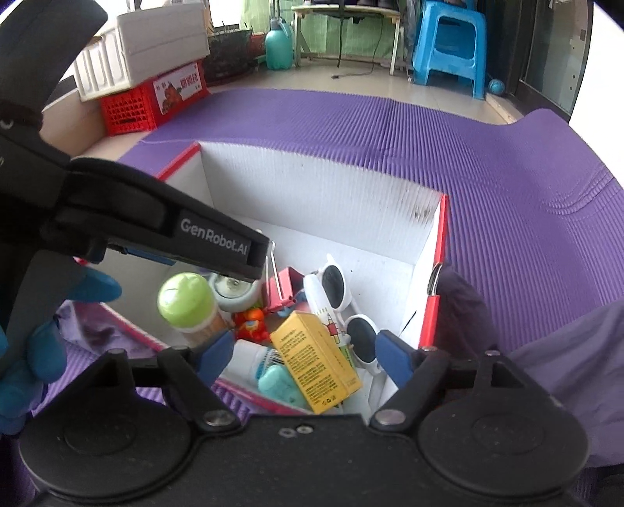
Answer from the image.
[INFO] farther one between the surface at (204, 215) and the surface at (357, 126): surface at (357, 126)
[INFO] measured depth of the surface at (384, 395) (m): 0.220
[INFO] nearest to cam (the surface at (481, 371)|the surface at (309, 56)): surface at (481, 371)
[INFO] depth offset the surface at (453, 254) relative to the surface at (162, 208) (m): 0.270
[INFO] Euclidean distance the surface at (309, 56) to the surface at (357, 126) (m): 1.081
